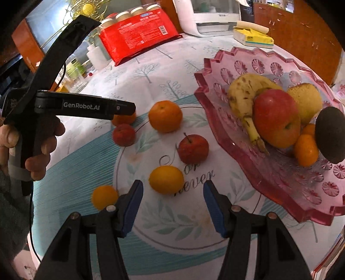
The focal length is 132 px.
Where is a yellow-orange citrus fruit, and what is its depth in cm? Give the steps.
Position in the image: (166, 179)
Endpoints: (148, 181), (184, 179)
Span in the image = √((184 − 148)² + (181 − 179)²) = 36 px
True span ≈ 3.7 cm
Distance from the camera = focal length × true span ÷ span in the image = 132 × 3.7 ÷ 36 = 13.6 cm
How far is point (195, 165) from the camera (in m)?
0.154
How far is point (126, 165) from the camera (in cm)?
17.4
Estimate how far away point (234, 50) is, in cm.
15.5
